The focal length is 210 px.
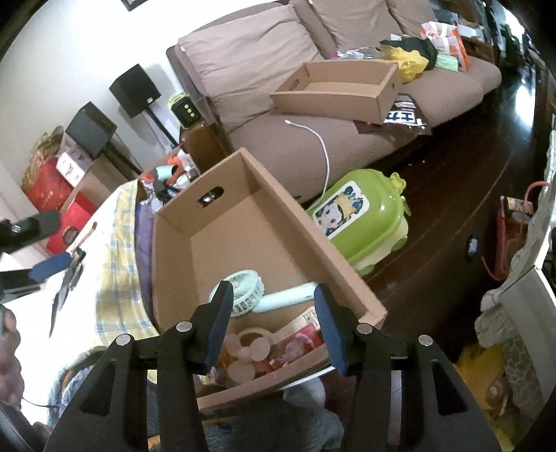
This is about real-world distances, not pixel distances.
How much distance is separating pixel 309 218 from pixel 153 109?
1.143 metres

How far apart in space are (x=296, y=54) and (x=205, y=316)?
0.962 meters

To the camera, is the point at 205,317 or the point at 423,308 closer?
the point at 205,317

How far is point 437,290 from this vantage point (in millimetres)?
521

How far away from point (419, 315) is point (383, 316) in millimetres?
550

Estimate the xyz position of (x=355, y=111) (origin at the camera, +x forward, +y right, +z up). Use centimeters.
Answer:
(46.5, 21.6, 31.2)

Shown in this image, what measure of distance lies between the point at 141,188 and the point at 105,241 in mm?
225

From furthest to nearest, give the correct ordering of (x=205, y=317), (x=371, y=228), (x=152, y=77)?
1. (x=152, y=77)
2. (x=371, y=228)
3. (x=205, y=317)

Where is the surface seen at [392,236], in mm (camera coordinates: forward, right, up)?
(452, 286, -13)

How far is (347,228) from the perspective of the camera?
1.517 ft

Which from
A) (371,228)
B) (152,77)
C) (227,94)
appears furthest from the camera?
(152,77)

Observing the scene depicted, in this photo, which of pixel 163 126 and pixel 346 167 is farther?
pixel 163 126

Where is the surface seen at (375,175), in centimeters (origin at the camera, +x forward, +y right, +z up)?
(47.6, 25.7, 13.9)

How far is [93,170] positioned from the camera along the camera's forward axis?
25.39 inches

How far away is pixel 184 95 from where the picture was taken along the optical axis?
41.8cm

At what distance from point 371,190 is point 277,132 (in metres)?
0.331

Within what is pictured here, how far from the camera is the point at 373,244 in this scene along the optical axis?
1.481ft

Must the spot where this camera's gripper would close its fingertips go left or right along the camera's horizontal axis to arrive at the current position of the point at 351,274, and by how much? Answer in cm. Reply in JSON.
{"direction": "right", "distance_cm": 7.1}

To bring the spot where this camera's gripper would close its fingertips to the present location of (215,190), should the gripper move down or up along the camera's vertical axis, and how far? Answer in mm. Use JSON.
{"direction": "up", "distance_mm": 126}

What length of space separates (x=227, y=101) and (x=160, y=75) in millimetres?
532

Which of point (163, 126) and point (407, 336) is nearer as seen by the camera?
point (407, 336)

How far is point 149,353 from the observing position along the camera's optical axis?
0.062 meters

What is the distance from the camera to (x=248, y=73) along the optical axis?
653 mm

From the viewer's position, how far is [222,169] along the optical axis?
0.423 m

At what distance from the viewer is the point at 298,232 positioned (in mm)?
366

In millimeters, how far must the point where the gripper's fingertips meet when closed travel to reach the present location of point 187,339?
70

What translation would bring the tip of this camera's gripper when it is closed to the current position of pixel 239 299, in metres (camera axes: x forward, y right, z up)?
(0.149, -0.046, -0.056)
